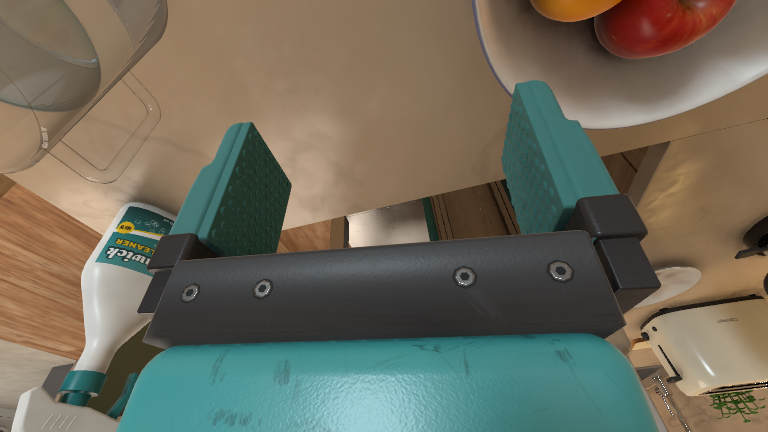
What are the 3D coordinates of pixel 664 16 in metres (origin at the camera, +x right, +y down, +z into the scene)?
(0.186, -0.132, 0.209)

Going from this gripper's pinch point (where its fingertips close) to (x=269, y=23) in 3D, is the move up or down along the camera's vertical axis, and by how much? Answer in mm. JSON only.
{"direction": "up", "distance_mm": 140}

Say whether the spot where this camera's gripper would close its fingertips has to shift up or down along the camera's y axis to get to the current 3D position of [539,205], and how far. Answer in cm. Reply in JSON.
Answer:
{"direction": "down", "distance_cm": 2.7}

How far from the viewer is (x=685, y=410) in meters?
1.497

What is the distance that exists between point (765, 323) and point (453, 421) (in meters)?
1.189

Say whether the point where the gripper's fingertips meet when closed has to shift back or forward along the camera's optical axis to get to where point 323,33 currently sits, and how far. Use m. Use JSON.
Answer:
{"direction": "forward", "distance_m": 0.160}

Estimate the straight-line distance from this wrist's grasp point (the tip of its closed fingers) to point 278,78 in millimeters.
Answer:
241

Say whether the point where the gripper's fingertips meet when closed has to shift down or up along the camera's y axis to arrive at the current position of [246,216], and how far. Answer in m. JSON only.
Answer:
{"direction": "down", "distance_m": 0.030}

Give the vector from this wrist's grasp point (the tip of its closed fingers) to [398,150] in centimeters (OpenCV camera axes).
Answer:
(1.8, -5.2, 26.6)

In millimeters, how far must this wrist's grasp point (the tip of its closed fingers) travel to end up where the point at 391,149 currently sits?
269

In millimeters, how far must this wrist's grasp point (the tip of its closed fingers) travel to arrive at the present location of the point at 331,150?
272

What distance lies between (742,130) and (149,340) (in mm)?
627

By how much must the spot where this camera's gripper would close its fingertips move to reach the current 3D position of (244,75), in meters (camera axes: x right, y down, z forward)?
(-0.138, -0.109, 0.184)

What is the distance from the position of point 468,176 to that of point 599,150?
0.561ft

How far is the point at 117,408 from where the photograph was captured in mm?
334

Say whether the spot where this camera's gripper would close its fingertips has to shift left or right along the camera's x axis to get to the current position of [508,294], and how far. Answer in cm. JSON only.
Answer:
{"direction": "right", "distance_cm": 2.3}

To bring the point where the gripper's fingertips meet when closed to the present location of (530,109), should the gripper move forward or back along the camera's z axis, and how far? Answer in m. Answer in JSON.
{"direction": "back", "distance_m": 0.031}

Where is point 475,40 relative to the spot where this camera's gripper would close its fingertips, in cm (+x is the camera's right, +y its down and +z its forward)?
(8.7, -13.7, 17.3)

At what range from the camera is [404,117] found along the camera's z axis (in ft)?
1.178

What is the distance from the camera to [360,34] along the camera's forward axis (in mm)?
290
